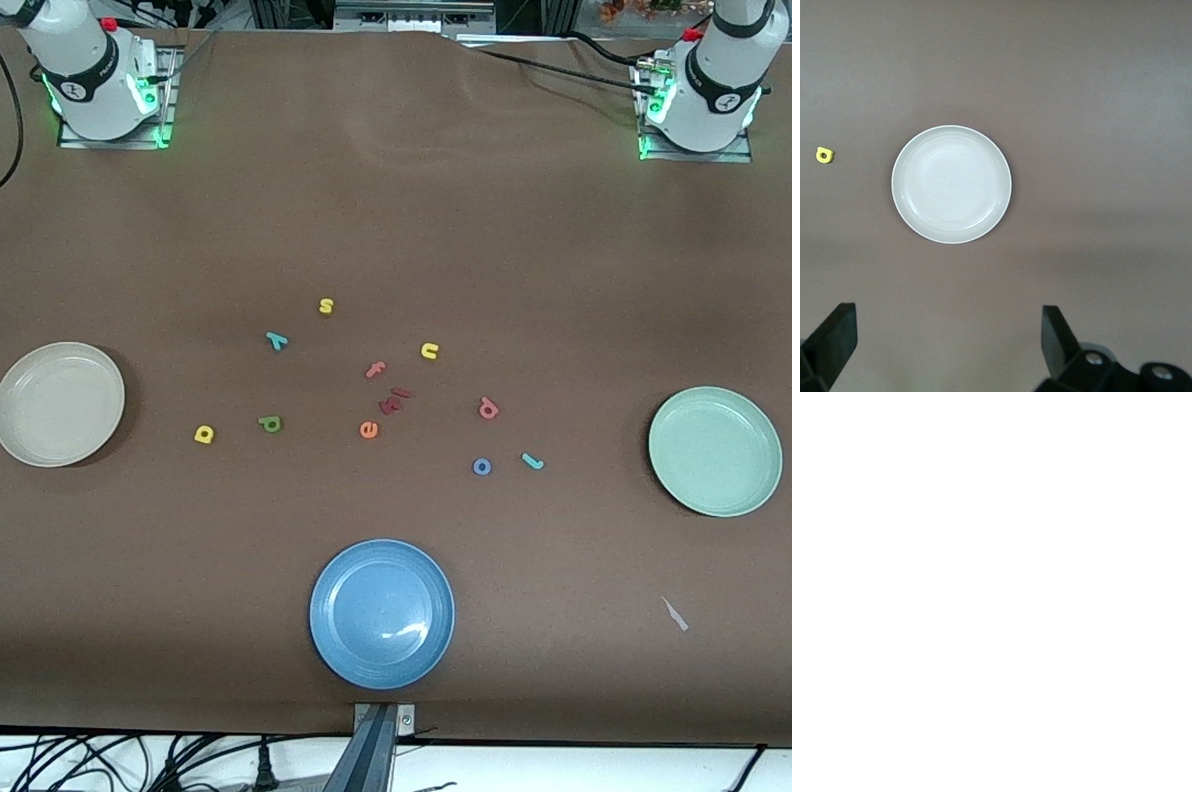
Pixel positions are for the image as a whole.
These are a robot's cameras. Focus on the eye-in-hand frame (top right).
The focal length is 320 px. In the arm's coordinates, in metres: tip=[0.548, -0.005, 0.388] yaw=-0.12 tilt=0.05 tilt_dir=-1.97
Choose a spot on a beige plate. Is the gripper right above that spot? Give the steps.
Beige plate: at (951, 183)
Going straight down, the gripper lands at: (967, 194)
Error right in the image ≈ -0.027 m
Error up in the image ≈ 0.019 m
Image right, in the arm's axes = (cos(yaw), sin(yaw)) = (cos(-0.12), sin(-0.12)) = (0.993, -0.120)
Image up, in the arm's axes = (-sin(yaw), cos(yaw)) = (0.120, 0.993)
Move = error right × image right + error up × image up = -0.027 × (0.993, -0.120) + 0.019 × (0.120, 0.993) = (-0.025, 0.022) m
Target = tip + move = (0.548, -0.005) + (-0.025, 0.022) = (0.523, 0.017) m
Distance to move = √((-0.025)² + 0.022²) = 0.033 m
Lined up (within 0.02 m)? 0.033 ≥ 0.02, so no
